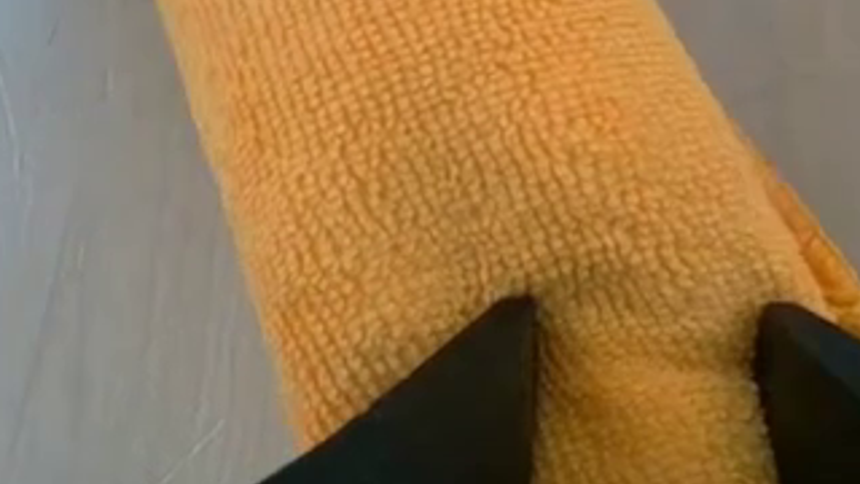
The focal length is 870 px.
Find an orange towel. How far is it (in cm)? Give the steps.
Position in the image: (474, 149)
Endpoints: (270, 335), (690, 64)
Size in the image = sqrt((690 - 270)^2 + (335 - 64)^2) = 500 px
Physical size: about 6.9 cm
Distance = focal length * physical size / size in the image = 870 * 6.9 / 500 = 12.0 cm
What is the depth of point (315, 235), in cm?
11.4
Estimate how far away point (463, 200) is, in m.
0.113
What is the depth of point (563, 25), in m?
0.122
